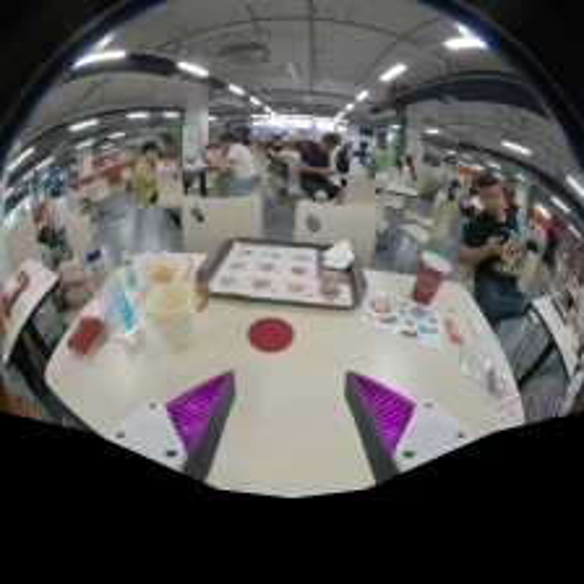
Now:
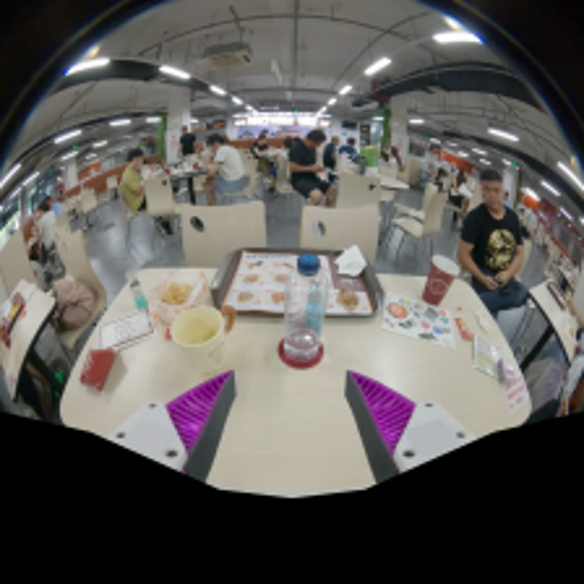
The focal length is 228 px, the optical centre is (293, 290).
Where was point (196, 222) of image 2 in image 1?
[196, 213]
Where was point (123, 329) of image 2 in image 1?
[113, 303]
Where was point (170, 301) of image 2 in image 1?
[158, 280]
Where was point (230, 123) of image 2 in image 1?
[248, 123]
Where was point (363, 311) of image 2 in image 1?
[343, 303]
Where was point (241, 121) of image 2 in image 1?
[259, 121]
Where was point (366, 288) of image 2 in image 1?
[350, 281]
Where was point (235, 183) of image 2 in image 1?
[246, 182]
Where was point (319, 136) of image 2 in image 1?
[332, 140]
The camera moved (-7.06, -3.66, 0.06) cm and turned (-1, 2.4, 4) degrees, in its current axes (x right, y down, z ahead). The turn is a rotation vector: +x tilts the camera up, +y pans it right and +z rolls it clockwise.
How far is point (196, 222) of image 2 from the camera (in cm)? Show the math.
In image 1: (196, 213)
Lens distortion: too large to triangulate
Estimated depth ≈ 82.0 cm
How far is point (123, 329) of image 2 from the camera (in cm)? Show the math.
In image 1: (113, 303)
Lens distortion: too large to triangulate
Estimated depth ≈ 43.6 cm
